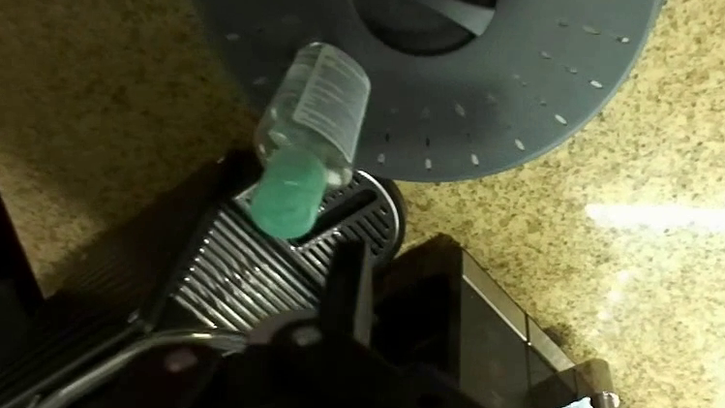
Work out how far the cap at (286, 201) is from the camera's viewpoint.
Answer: 10in
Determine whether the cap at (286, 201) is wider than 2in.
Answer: nope
